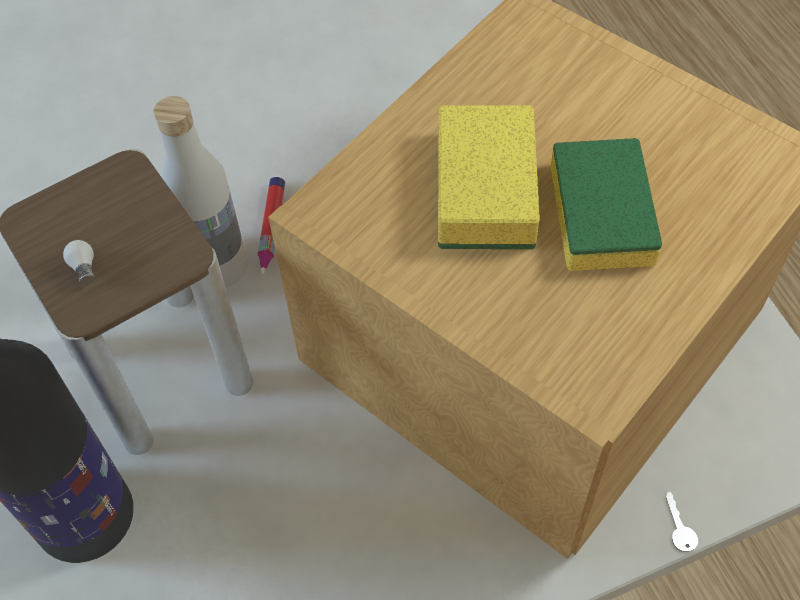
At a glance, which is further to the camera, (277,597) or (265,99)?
(265,99)

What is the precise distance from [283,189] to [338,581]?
0.418 meters

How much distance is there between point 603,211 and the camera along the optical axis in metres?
0.812

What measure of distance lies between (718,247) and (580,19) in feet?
0.842

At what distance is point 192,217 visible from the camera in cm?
98.8

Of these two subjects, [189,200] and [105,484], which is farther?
[189,200]

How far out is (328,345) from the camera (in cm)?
96.3

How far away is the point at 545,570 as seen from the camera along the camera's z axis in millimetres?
931

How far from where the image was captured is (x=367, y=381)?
3.151 ft

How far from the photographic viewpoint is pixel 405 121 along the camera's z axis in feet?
2.955

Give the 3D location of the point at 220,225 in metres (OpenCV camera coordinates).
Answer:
(-0.166, -0.069, 1.012)

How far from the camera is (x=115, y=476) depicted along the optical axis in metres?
0.915

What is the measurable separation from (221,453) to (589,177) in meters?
0.418

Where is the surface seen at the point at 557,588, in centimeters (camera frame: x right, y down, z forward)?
(13.2, 24.3, 92.2)

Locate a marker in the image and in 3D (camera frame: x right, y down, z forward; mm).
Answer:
[265,235], at (-135, -65, 1103)

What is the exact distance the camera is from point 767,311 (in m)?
1.061

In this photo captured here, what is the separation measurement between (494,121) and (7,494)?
46.3cm

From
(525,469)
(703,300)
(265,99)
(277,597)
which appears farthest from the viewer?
(265,99)

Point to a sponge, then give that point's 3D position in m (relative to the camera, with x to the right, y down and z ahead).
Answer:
[605, 205], at (0.153, -0.070, 0.815)
